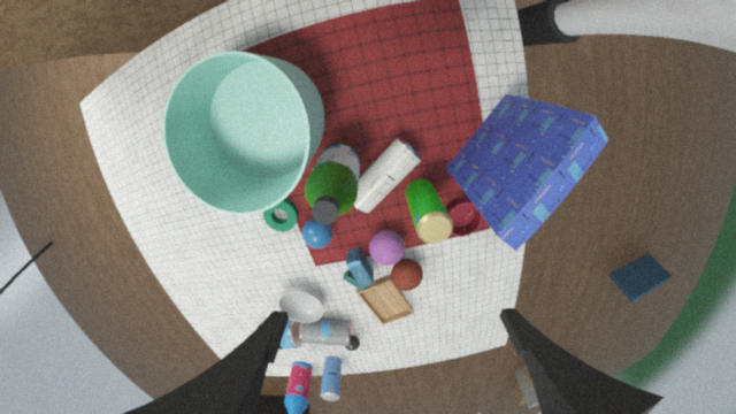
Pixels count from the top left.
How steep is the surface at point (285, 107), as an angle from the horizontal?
~0 degrees
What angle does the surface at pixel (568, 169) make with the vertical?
~90 degrees
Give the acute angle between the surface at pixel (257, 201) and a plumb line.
~0 degrees
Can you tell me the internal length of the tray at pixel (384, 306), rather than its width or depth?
~12.1 centimeters
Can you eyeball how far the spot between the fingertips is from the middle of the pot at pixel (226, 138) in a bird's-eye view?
~19.1 centimeters
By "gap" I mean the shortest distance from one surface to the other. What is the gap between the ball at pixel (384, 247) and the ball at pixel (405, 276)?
~1.5 centimeters
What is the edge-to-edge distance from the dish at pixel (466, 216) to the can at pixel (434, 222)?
~3.3 centimeters
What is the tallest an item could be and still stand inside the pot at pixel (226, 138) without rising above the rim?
~13.1 centimeters
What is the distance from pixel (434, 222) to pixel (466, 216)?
~17.7 centimeters
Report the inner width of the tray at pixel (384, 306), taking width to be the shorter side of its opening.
~7.6 centimeters
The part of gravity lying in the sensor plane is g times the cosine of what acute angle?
~63 degrees
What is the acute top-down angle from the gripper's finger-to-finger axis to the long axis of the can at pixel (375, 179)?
~48 degrees
